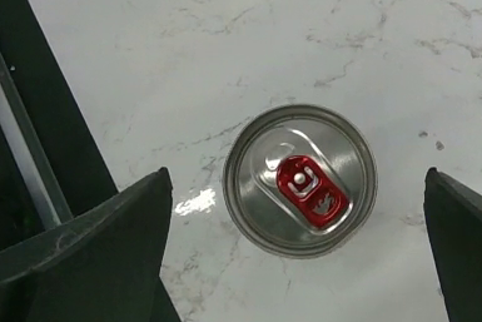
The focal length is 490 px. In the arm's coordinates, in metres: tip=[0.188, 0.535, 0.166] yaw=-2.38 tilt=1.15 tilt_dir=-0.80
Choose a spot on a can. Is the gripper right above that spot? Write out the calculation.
Can: at (298, 177)
Where the gripper would land: (299, 191)
Error right in the image: about 0.001 m
Error up in the image: about 0.005 m
Image right, in the arm's axes = (cos(yaw), sin(yaw)) = (cos(-2.38), sin(-2.38)) = (-0.724, -0.690)
Image up, in the arm's axes = (-sin(yaw), cos(yaw)) = (0.690, -0.724)
Move = error right * image right + error up * image up = 0.001 * (-0.724, -0.690) + 0.005 * (0.690, -0.724) = (0.003, -0.004) m
Target = tip + move = (0.188, 0.535) + (0.003, -0.004) = (0.191, 0.531) m
Distance to move = sqrt(0.003^2 + (-0.004)^2) = 0.005 m
Lined up (within 0.02 m)? 0.005 < 0.02, so yes
